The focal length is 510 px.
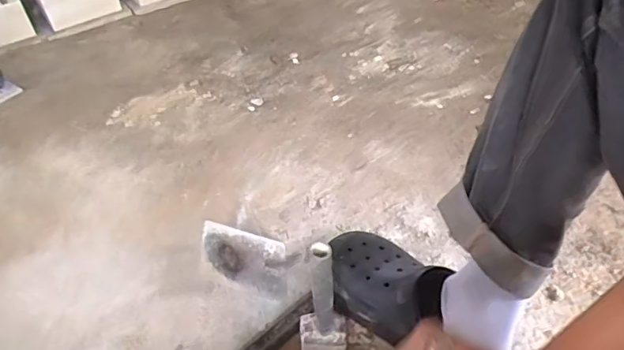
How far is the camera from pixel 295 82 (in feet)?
3.907

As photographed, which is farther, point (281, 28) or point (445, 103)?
point (281, 28)

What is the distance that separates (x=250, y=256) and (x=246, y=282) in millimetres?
51

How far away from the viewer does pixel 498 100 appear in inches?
22.03

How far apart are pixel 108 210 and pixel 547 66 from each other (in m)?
0.698

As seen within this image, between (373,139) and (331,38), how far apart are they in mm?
462

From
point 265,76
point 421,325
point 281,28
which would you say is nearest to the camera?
point 421,325

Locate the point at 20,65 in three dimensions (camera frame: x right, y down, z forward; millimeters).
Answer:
(-753, -282, 1326)

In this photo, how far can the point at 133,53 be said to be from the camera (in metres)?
1.320

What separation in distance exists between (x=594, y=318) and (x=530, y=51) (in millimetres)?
283

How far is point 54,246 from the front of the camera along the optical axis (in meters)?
0.811

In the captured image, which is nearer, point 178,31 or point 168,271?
point 168,271

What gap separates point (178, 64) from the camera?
1.271 metres

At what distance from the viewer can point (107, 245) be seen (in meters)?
0.802

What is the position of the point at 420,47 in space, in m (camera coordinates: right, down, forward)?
(0.278, -0.327, 1.316)

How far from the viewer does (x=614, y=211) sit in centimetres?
83.5

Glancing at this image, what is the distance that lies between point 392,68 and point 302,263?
2.118 ft

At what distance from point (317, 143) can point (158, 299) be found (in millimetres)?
426

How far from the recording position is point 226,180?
91.2 centimetres

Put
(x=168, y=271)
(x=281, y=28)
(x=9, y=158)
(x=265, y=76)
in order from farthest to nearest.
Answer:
1. (x=281, y=28)
2. (x=265, y=76)
3. (x=9, y=158)
4. (x=168, y=271)

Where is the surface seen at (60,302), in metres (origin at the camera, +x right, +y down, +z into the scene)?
(-0.371, 0.188, 0.758)

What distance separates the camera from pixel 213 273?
70.5 centimetres
